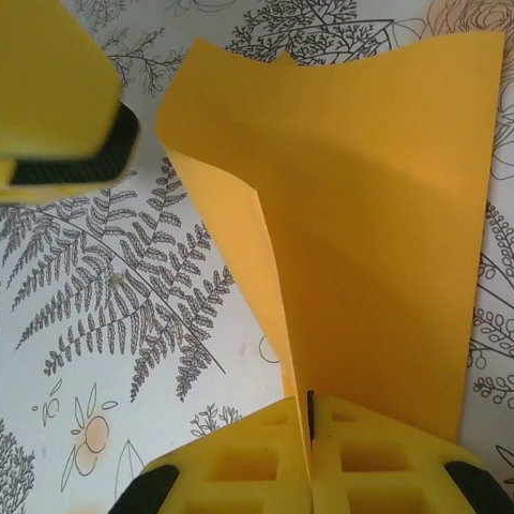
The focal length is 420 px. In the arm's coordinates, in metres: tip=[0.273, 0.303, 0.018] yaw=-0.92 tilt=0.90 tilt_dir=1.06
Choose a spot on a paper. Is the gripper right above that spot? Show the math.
Paper: pixel (376, 213)
Where the gripper would land: (321, 415)
Error right in the picture ≈ 0.018 m
Error up in the picture ≈ 0.047 m
Picture right, in the arm's axes = (cos(yaw), sin(yaw)) = (cos(-0.92), sin(-0.92)) = (0.606, -0.796)
Picture up, in the arm's axes = (-sin(yaw), cos(yaw)) = (0.796, 0.606)
Move = error right * picture right + error up * picture up = 0.018 * (0.606, -0.796) + 0.047 * (0.796, 0.606) = (0.048, 0.014) m
Goal = tip + move = (0.273, 0.303) + (0.048, 0.014) = (0.321, 0.317) m
Distance to move = sqrt(0.048^2 + 0.014^2) = 0.050 m
Lined up (within 0.02 m)? 0.050 >= 0.02, so no
